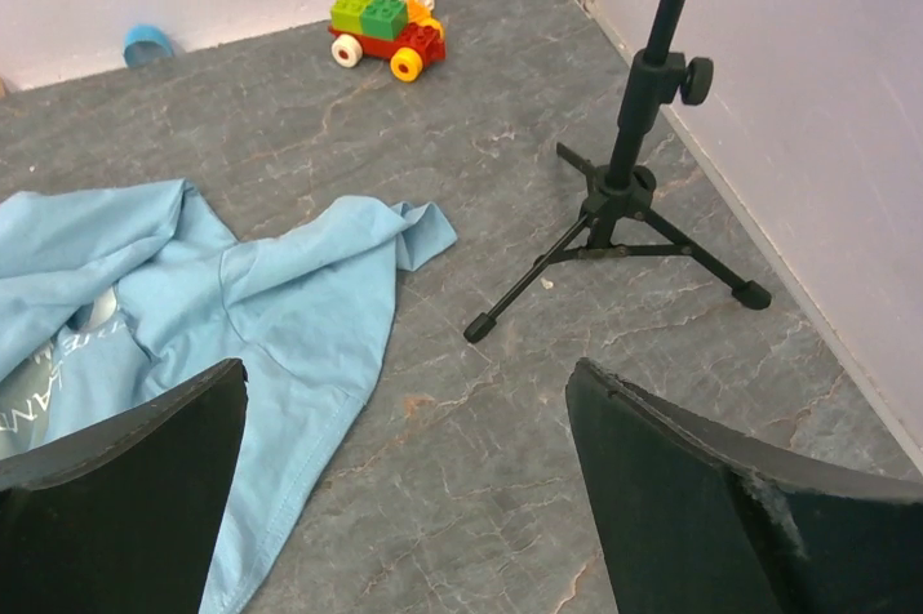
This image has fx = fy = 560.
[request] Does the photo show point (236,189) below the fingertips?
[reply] No.
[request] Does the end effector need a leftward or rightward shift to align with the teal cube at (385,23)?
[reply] Left.
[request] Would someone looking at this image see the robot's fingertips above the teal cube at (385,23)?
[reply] No.
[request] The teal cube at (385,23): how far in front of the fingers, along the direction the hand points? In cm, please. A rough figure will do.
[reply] 43 centimeters.
